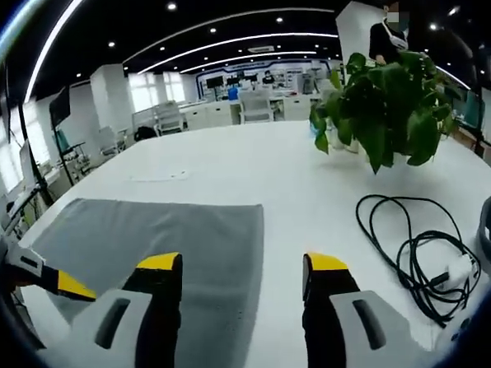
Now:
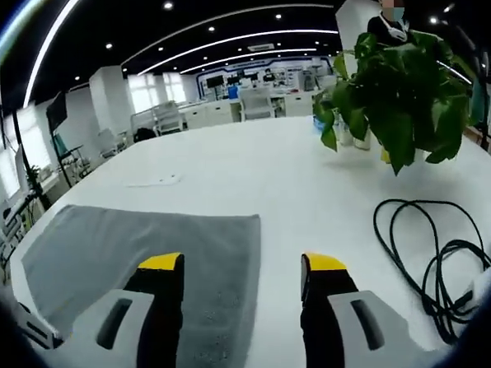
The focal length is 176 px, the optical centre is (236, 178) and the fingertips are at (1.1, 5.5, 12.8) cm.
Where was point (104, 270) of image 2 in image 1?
[117, 259]
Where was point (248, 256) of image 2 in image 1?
[252, 242]
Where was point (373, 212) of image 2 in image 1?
[356, 205]
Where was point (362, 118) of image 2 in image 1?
[349, 127]
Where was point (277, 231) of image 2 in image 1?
[276, 219]
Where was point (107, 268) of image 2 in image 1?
[121, 258]
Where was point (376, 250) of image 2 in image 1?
[358, 236]
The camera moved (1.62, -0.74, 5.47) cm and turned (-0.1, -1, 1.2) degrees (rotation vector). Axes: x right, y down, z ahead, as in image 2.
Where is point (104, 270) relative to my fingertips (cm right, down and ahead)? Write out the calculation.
Match in image 1: (117, 259)
Lens distortion: too large to triangulate
Depth ≈ 19.1 cm
Right of the camera ≈ -21.3 cm
Down from the camera ≈ 14.8 cm
From the fingertips = (right, down, depth) − fingertips = (-21.3, 14.8, 19.1) − (1.1, 5.5, 12.8) = (-22.4, 9.3, 6.3) cm
Would the fingertips close on that exact spot? no
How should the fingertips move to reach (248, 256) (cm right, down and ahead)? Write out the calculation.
Match in image 1: (252, 242)
Lens distortion: too large to triangulate
Depth ≈ 19.9 cm
Right of the camera ≈ 1.4 cm
Down from the camera ≈ 9.6 cm
From the fingertips = (right, down, depth) − fingertips = (1.4, 9.6, 19.9) − (1.1, 5.5, 12.8) = (0.3, 4.1, 7.1) cm
Would the fingertips close on that exact spot? no
